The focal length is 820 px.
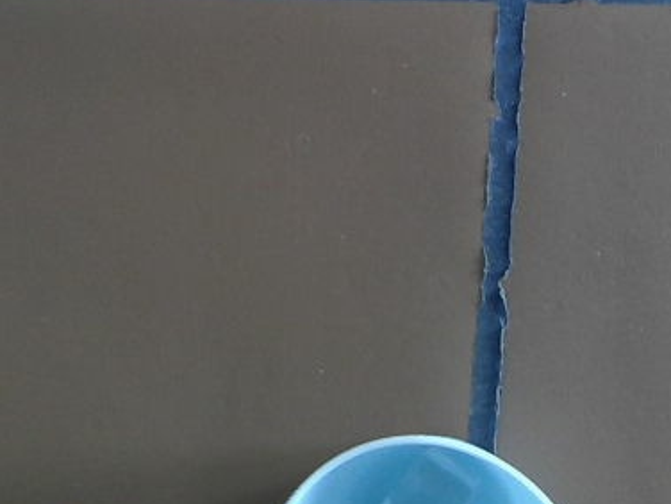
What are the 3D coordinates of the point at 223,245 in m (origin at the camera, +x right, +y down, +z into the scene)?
(-0.040, -0.002, 0.293)

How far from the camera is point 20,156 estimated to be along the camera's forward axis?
30.8 centimetres

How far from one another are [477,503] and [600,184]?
10.9cm

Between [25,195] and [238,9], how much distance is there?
106mm

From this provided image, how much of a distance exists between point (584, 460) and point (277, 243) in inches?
4.79

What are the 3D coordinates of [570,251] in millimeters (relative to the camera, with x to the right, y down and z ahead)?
(77, 0, 274)

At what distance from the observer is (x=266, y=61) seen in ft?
0.970

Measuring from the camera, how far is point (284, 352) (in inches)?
11.26

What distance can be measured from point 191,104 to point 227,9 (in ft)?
0.124

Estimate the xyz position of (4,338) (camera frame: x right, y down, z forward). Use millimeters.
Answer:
(-121, 32, 303)

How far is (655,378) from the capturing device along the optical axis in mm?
267

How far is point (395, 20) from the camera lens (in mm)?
289

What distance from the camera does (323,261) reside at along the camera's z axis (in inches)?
11.27

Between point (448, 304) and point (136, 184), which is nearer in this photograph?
point (448, 304)

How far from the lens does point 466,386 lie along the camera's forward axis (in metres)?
0.275

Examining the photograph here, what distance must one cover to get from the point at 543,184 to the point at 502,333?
5.1 cm

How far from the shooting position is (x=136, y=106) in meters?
0.302

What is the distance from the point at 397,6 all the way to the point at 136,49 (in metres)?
0.099

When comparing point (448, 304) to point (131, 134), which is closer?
point (448, 304)

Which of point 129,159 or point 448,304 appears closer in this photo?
point 448,304

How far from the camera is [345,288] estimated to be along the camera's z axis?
0.933 feet
